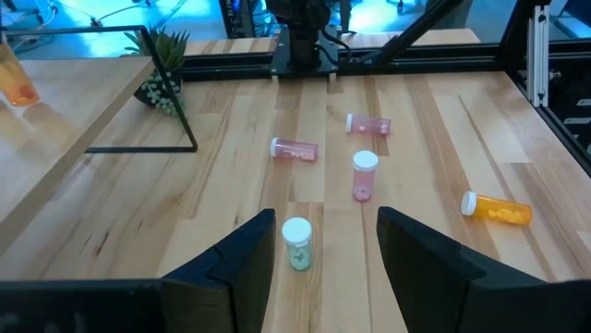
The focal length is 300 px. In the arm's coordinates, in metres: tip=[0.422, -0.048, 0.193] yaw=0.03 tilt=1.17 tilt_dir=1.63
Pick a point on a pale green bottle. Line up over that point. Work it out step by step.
Pale green bottle: at (295, 242)
Spot straight below the gripper: below the picture
Error right in the picture ≈ -0.022 m
Error up in the picture ≈ 0.080 m
Picture right, in the arm's axes = (cos(yaw), sin(yaw)) = (cos(0.03), sin(0.03)) = (1.000, 0.030)
Picture up, in the arm's axes = (-sin(yaw), cos(yaw)) = (-0.030, 1.000)
Move = error right × picture right + error up × picture up = -0.022 × (1.000, 0.030) + 0.080 × (-0.030, 1.000) = (-0.024, 0.079) m
Goal = tip + move = (0.422, -0.048) + (-0.024, 0.079) = (0.398, 0.031) m
Length of the move = √((-0.024)² + 0.079²) = 0.083 m
Already lined up (within 0.02 m)? 0.083 ≥ 0.02, so no
